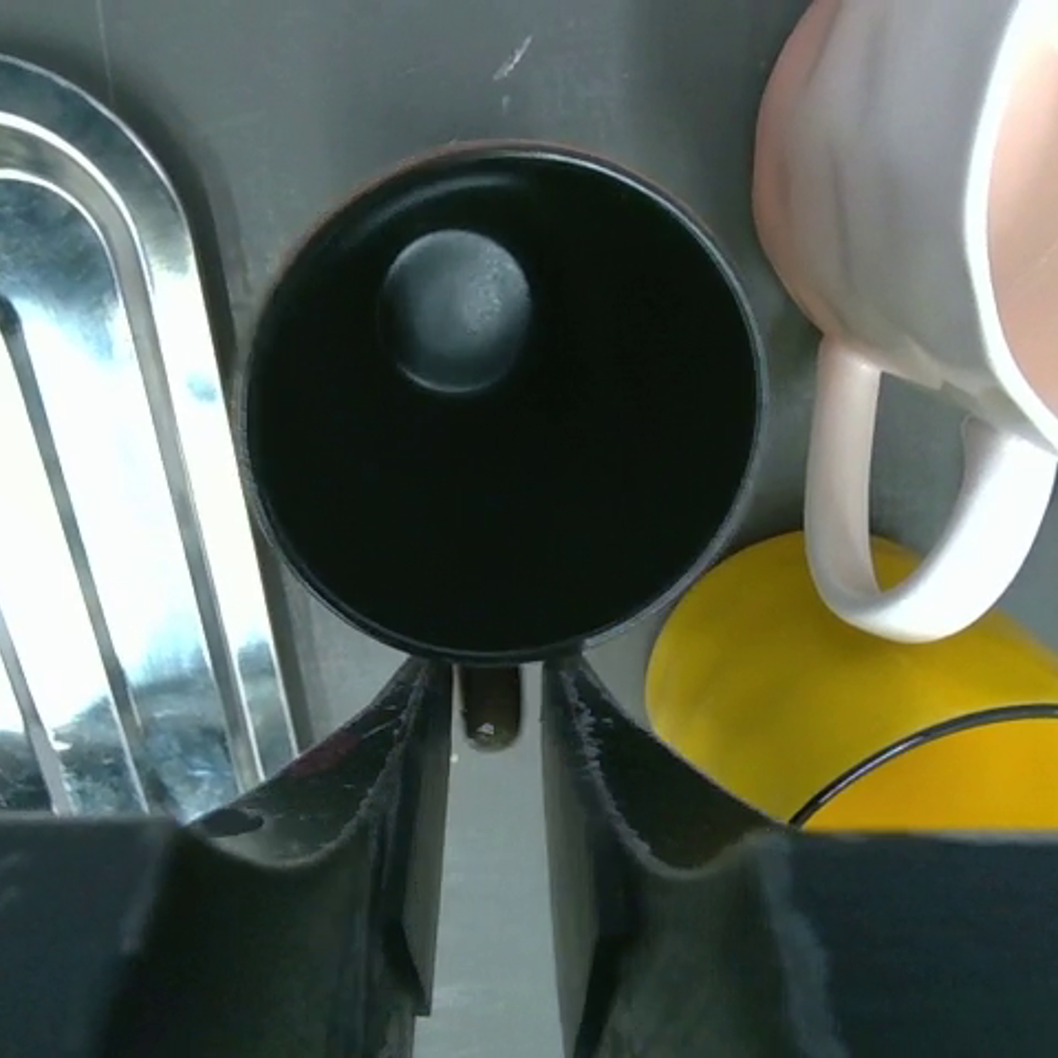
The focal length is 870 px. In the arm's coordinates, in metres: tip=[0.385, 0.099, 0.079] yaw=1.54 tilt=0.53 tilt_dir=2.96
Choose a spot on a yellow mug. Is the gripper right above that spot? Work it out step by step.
Yellow mug: pixel (832, 726)
Where the gripper would land: (498, 653)
Error right in the image ≈ 0.057 m
Error up in the image ≈ -0.011 m
Image right, in the arm's axes = (cos(yaw), sin(yaw)) = (cos(1.54), sin(1.54)) = (0.031, 1.000)
Image up, in the arm's axes = (-sin(yaw), cos(yaw)) = (-1.000, 0.031)
Move = error right × image right + error up × image up = 0.057 × (0.031, 1.000) + (-0.011) × (-1.000, 0.031) = (0.013, 0.057) m
New position = tip + move = (0.385, 0.099) + (0.013, 0.057) = (0.398, 0.156) m
Distance to move = √(0.013² + 0.057²) = 0.058 m
Lined up (within 0.02 m)? 0.058 ≥ 0.02, so no
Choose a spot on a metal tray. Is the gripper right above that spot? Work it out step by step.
Metal tray: pixel (42, 627)
Where the gripper would land: (498, 653)
Error right in the image ≈ -0.104 m
Error up in the image ≈ -0.021 m (measured parallel to the ground, though from here the point appears above the landing spot)
Image right, in the arm's axes = (cos(yaw), sin(yaw)) = (cos(1.54), sin(1.54)) = (0.031, 1.000)
Image up, in the arm's axes = (-sin(yaw), cos(yaw)) = (-1.000, 0.031)
Move = error right × image right + error up × image up = -0.104 × (0.031, 1.000) + (-0.021) × (-1.000, 0.031) = (0.018, -0.105) m
New position = tip + move = (0.385, 0.099) + (0.018, -0.105) = (0.403, -0.006) m
Distance to move = √(0.018² + (-0.105)²) = 0.107 m
Lined up (within 0.02 m)? 0.107 ≥ 0.02, so no
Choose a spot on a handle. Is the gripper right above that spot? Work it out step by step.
Handle: pixel (973, 563)
Where the gripper would land: (498, 653)
Error right in the image ≈ 0.072 m
Error up in the image ≈ 0.021 m
Image right, in the arm's axes = (cos(yaw), sin(yaw)) = (cos(1.54), sin(1.54)) = (0.031, 1.000)
Image up, in the arm's axes = (-sin(yaw), cos(yaw)) = (-1.000, 0.031)
Move = error right × image right + error up × image up = 0.072 × (0.031, 1.000) + 0.021 × (-1.000, 0.031) = (-0.019, 0.073) m
New position = tip + move = (0.385, 0.099) + (-0.019, 0.073) = (0.366, 0.172) m
Distance to move = √((-0.019)² + 0.073²) = 0.075 m
Lined up (within 0.02 m)? 0.075 ≥ 0.02, so no
